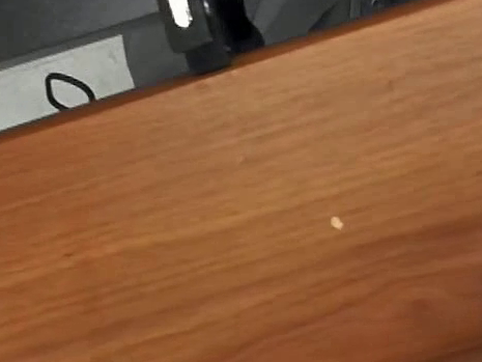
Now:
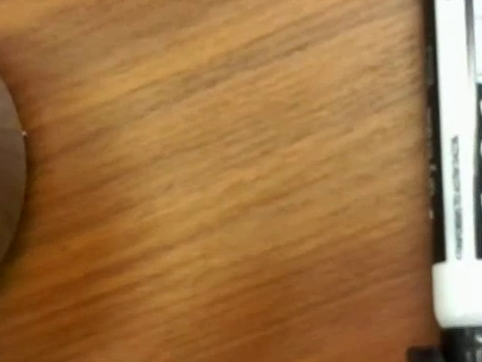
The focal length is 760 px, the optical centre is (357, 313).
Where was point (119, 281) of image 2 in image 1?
out of view
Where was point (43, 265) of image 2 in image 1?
out of view
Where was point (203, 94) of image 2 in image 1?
out of view
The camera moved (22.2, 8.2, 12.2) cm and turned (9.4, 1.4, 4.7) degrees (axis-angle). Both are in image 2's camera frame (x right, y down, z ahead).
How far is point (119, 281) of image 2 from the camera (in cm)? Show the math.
Same point in image 1: out of view, so can't triangulate
Depth by eye: about 19.5 cm
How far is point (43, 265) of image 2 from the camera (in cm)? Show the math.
Same point in image 1: out of view, so can't triangulate
Depth by eye: about 19.5 cm
